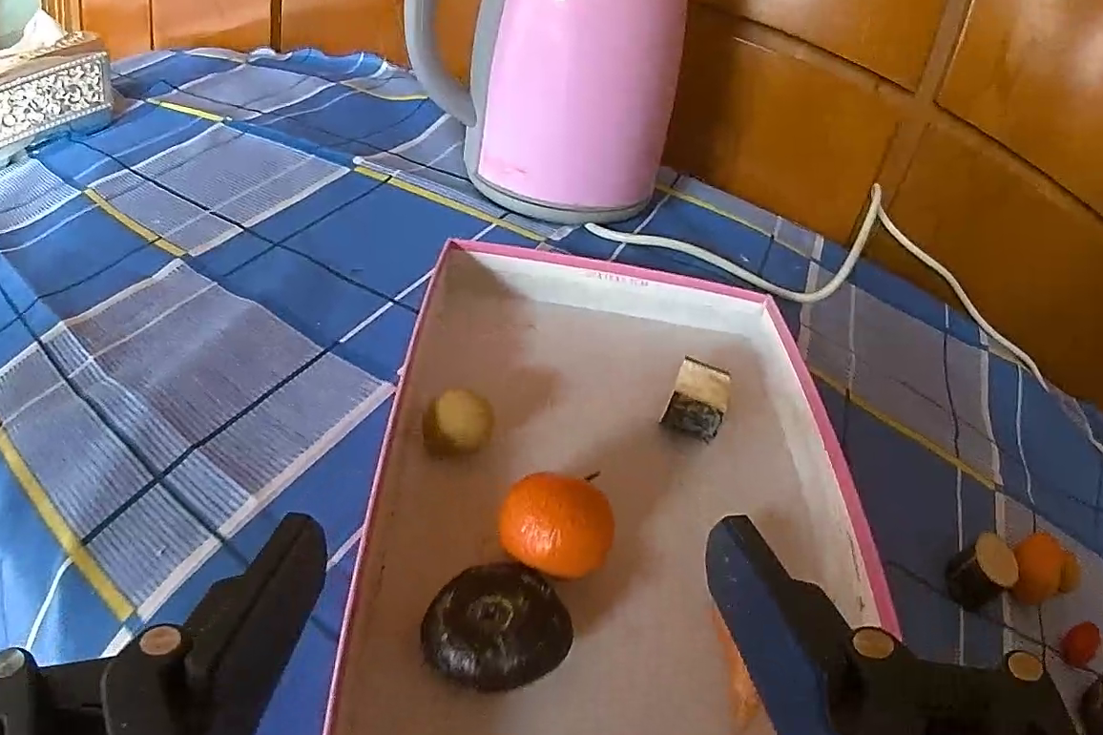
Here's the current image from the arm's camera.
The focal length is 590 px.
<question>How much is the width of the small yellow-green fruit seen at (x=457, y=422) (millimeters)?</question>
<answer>approximately 28 mm</answer>
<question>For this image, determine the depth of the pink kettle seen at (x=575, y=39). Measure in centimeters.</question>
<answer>approximately 31.5 cm</answer>
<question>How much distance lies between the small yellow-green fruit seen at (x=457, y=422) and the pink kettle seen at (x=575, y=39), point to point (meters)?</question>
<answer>approximately 0.243 m</answer>
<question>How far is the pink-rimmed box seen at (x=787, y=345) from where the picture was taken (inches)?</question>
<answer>approximately 11.2 in</answer>
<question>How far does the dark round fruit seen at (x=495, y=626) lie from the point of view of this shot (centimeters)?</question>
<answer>approximately 15.9 cm</answer>
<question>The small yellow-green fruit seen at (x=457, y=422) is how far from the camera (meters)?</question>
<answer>approximately 0.221 m</answer>
